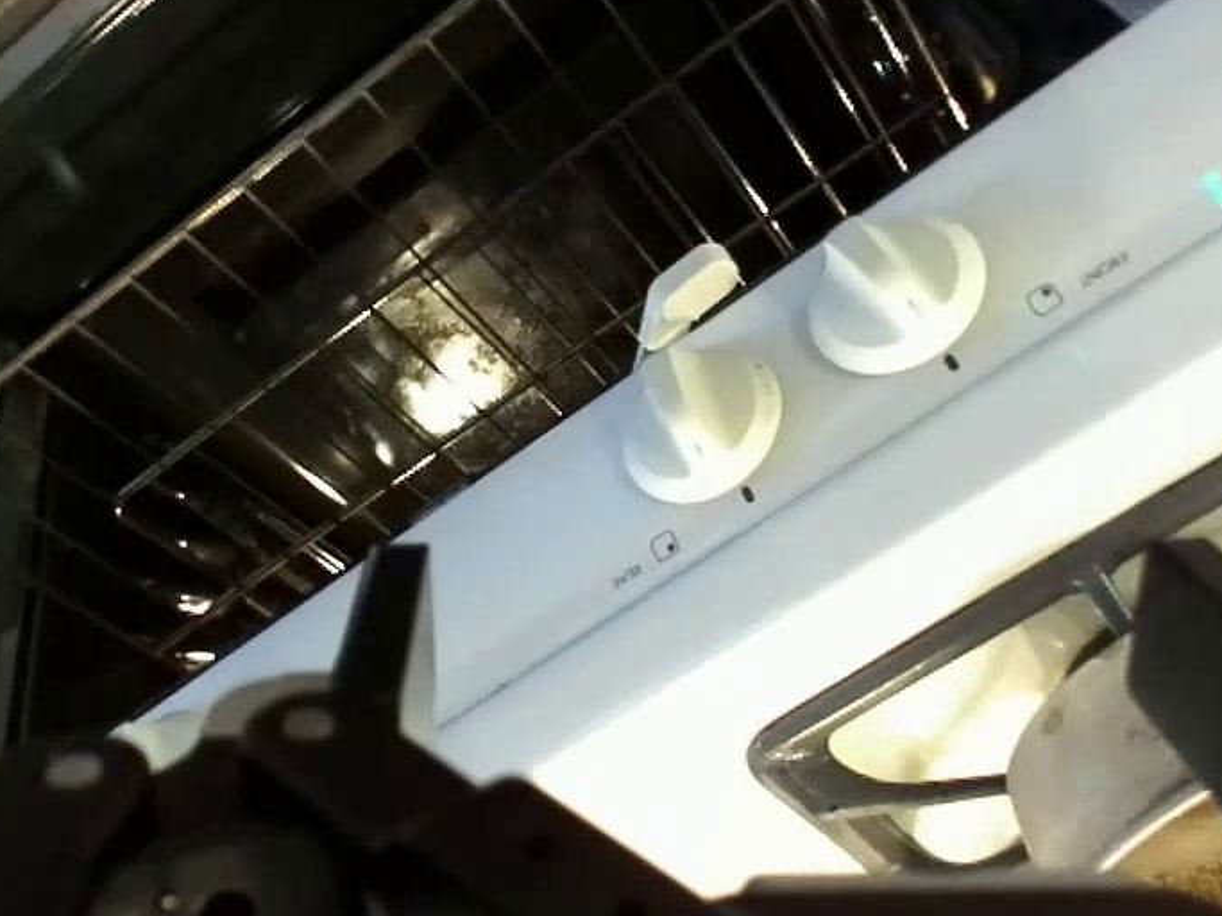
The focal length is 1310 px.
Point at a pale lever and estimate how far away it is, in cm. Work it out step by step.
Pixel: (691, 292)
Opposite edges: (637, 336), (727, 254)
Size in pixels = √((727 - 637)² + (336 - 254)²) = 122 px
Physical size ≈ 4.4 cm
Distance from the camera = focal length · physical size / size in pixels = 1310 · 4.4 / 122 = 47.2 cm
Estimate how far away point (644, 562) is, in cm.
44.6
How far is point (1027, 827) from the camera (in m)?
0.420
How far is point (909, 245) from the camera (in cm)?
42.4
